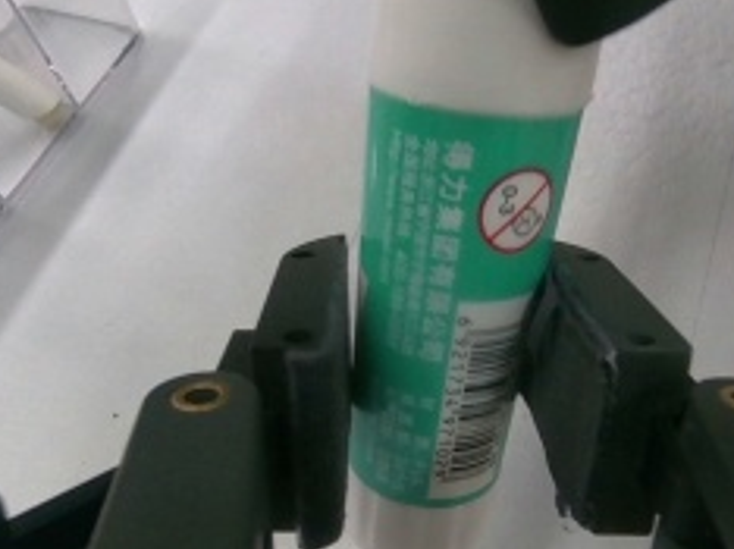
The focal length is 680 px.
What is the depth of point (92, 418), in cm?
17.2
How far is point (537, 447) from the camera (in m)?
0.158
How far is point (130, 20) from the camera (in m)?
0.238
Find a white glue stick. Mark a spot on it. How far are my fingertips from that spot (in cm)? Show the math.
Where the fingertips would meet: pixel (422, 331), depth ~ 10.8 cm
White glue stick: pixel (456, 299), depth ~ 8.5 cm
Forward = object depth - fingertip depth = 8.5 - 10.8 = -2.3 cm
Right of the fingertips ~ 0.3 cm
Down from the fingertips ~ -0.3 cm
Total distance = sqrt(forward**2 + right**2 + down**2) = sqrt((-2.3)**2 + 0.3**2 + (-0.3)**2) = 2.3 cm
